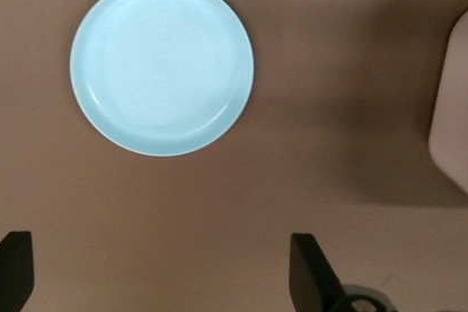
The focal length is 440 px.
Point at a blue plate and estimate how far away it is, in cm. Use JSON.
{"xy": [160, 67], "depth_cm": 45.7}
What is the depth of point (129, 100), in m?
0.466
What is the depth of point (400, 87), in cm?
47.8
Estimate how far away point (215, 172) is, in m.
0.497
